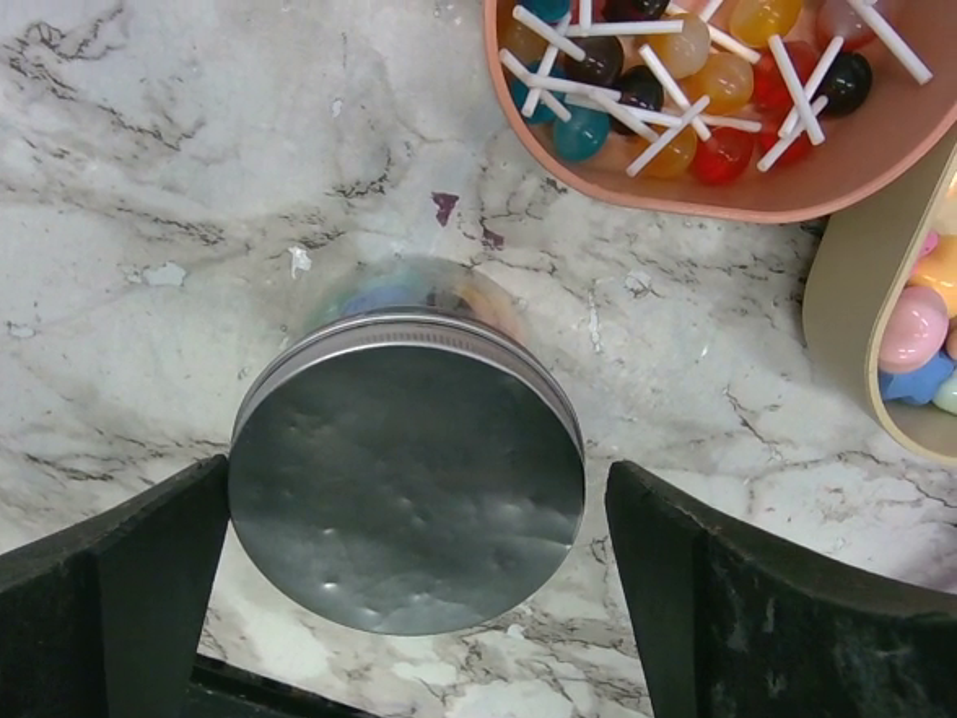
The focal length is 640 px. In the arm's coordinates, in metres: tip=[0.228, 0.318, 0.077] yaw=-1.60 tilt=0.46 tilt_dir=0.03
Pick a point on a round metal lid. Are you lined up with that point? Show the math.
Round metal lid: pixel (409, 479)
Going straight down, the gripper lands at: (416, 479)
Gap right in the image ≈ -0.001 m
Gap up in the image ≈ 0.004 m
Image right, in the arm's axes = (cos(yaw), sin(yaw)) = (cos(-1.60), sin(-1.60)) = (-0.029, -1.000)
Image up, in the arm's axes = (-sin(yaw), cos(yaw)) = (1.000, -0.029)
Move = gap right · image right + gap up · image up = -0.001 · (-0.029, -1.000) + 0.004 · (1.000, -0.029) = (0.004, 0.001) m
Goal = tip + move = (0.228, 0.318) + (0.004, 0.001) = (0.232, 0.319) m
Distance to move = √(0.004² + 0.001²) = 0.004 m
Lined up (within 0.02 m)? 0.004 < 0.02, so yes
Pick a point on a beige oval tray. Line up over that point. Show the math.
Beige oval tray: pixel (871, 240)
Going straight down, the gripper lands at: (416, 479)
Gap right in the image ≈ 0.112 m
Gap up in the image ≈ 0.048 m
Image right, in the arm's axes = (cos(yaw), sin(yaw)) = (cos(-1.60), sin(-1.60)) = (-0.029, -1.000)
Image up, in the arm's axes = (-sin(yaw), cos(yaw)) = (1.000, -0.029)
Move = gap right · image right + gap up · image up = 0.112 · (-0.029, -1.000) + 0.048 · (1.000, -0.029) = (0.045, -0.113) m
Goal = tip + move = (0.228, 0.318) + (0.045, -0.113) = (0.273, 0.205) m
Distance to move = √(0.045² + (-0.113)²) = 0.122 m
Lined up to begin with (within 0.02 m)? 0.122 ≥ 0.02, so no
